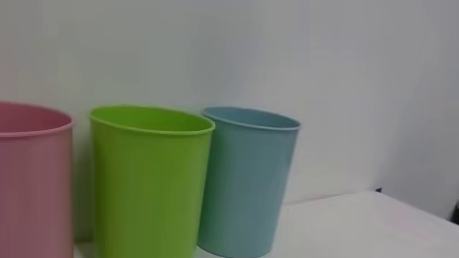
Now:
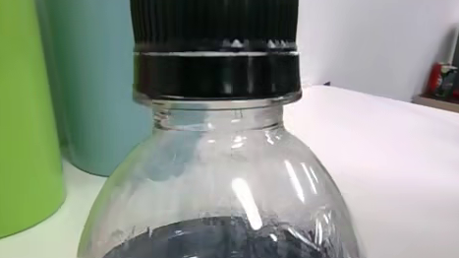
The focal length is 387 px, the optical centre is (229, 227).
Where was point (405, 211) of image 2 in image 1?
out of view
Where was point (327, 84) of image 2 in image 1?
[378, 190]
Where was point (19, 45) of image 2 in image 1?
[198, 188]
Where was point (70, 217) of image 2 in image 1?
out of view
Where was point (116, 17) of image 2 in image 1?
[247, 169]
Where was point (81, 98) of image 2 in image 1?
[213, 207]
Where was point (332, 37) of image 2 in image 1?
[386, 158]
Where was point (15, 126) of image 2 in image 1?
[186, 229]
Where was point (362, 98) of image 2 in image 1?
[404, 211]
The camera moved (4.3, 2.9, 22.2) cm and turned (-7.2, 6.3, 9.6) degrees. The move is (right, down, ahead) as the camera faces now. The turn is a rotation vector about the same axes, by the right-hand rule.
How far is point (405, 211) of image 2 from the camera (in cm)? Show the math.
Match in image 1: out of view, so can't triangulate
Depth by eye ≈ 38.1 cm
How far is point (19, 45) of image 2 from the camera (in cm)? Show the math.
Match in image 1: (198, 188)
Lens distortion: small
Without the rotation = (198, 188) rotated by (7.2, -6.3, -9.6) degrees = (143, 147)
Shift in x = 143 − 19 = 124 px
Pixels from centre = 143 − 229 = -86 px
Depth = (focal length × move right − pixels from centre × move ahead) / shift = (387 × 4.3 − (-86) × 22.2) / 124 = (1664.1 − (-1909.2)) / 124 = 3573.3 / 124 = 28.8 cm
